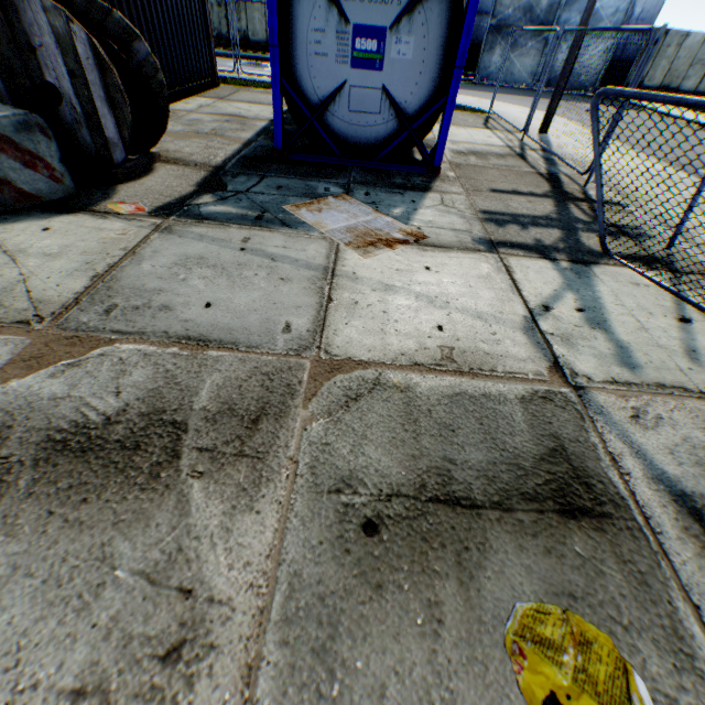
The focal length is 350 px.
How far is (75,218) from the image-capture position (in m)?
3.88

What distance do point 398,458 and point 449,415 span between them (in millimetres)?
499

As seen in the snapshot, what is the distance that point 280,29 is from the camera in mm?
5301

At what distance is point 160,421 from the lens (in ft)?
6.82

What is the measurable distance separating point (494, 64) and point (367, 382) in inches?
1170

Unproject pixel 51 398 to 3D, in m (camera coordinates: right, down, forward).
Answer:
(-1.82, 0.28, 2.13)

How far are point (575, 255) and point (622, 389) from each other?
7.68 ft

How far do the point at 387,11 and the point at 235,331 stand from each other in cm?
533

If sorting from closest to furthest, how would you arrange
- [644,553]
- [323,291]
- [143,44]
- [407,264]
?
[644,553]
[323,291]
[407,264]
[143,44]

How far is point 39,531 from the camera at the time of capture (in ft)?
5.25

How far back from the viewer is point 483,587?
1588 mm

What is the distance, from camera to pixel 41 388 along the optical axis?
2.18 metres

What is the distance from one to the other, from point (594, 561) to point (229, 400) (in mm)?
2144

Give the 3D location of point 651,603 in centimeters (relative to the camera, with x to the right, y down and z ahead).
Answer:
(136, 114, 160)

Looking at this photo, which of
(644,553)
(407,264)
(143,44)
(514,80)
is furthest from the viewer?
(514,80)

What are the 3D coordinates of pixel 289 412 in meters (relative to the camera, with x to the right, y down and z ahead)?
(-0.40, 0.38, 2.21)

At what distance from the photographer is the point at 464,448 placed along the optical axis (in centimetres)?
212

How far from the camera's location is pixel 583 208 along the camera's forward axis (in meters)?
5.62

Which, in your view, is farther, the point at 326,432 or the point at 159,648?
the point at 326,432

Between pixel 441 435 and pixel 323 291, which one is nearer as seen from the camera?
pixel 441 435

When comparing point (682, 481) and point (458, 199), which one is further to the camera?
point (458, 199)

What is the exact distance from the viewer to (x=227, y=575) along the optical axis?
154cm

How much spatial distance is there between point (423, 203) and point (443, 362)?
3407 mm
